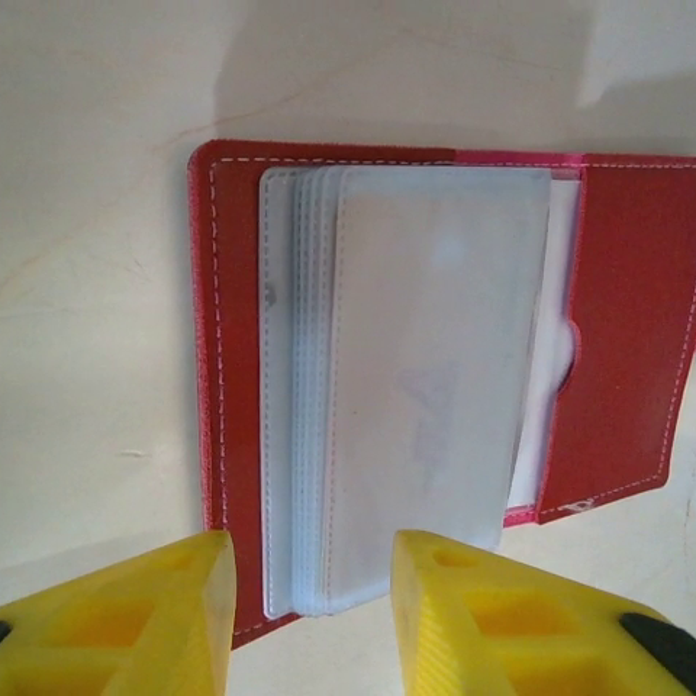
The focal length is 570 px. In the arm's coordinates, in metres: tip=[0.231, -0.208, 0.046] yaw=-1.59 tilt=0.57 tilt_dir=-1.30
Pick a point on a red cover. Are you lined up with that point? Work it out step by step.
Red cover: pixel (648, 209)
Going straight down, the gripper lands at: (254, 498)
Error right in the image ≈ 0.117 m
Error up in the image ≈ 0.050 m
Image right, in the arm's axes = (cos(yaw), sin(yaw)) = (cos(-1.59), sin(-1.59)) = (-0.019, -1.000)
Image up, in the arm's axes = (-sin(yaw), cos(yaw)) = (1.000, -0.019)
Move = error right × image right + error up × image up = 0.117 × (-0.019, -1.000) + 0.050 × (1.000, -0.019) = (0.048, -0.118) m
Target = tip + move = (0.231, -0.208) + (0.048, -0.118) = (0.279, -0.326) m
Distance to move = √(0.048² + (-0.118)²) = 0.127 m
Lined up (within 0.02 m)? 0.127 ≥ 0.02, so no
